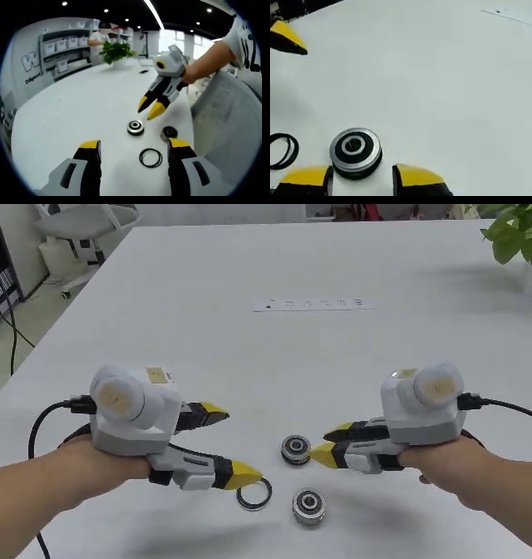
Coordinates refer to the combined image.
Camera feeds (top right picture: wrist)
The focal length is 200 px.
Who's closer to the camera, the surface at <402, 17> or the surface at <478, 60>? surface at <478, 60>
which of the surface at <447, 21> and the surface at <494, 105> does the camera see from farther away surface at <447, 21>
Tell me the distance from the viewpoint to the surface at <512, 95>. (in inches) 8.1
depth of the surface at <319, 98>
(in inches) 9.1
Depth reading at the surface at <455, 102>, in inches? 8.2
